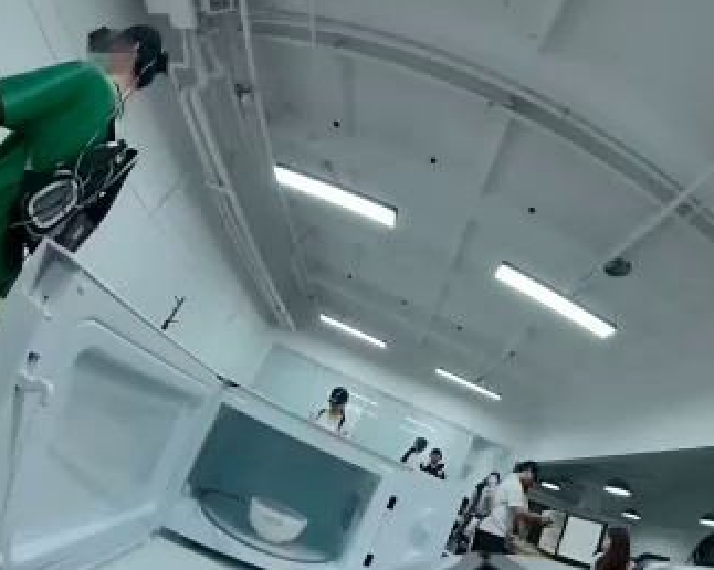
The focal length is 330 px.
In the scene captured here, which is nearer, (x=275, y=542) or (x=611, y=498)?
(x=275, y=542)

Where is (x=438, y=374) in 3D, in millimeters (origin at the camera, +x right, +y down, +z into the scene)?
(1449, 1618, 5886)

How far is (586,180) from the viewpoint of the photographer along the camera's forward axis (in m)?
2.33

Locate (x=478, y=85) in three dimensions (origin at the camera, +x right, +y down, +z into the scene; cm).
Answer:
(75.3, -148.8, 228.0)

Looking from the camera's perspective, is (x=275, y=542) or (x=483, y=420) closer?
(x=275, y=542)

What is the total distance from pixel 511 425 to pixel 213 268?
17.551 ft

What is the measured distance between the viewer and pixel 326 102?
3313 millimetres

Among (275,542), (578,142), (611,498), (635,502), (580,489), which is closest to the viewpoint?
(275,542)

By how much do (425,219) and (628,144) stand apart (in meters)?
2.30

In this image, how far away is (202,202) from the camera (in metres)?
4.07

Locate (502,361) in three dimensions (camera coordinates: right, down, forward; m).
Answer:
(2.385, 1.212, 5.102)

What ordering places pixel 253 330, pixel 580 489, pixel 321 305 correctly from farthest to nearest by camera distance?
pixel 321 305 > pixel 253 330 > pixel 580 489

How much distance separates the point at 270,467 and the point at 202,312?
4.40 meters

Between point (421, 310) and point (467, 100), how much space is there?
137.83 inches

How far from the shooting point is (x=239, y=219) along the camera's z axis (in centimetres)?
421.4

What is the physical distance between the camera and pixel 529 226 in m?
3.04

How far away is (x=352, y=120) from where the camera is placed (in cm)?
332.7

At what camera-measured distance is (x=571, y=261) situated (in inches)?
117.03

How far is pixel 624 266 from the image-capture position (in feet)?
6.17

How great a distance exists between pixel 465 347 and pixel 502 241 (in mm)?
2684

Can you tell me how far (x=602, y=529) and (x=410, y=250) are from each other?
3795 mm

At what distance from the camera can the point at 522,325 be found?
4181 mm
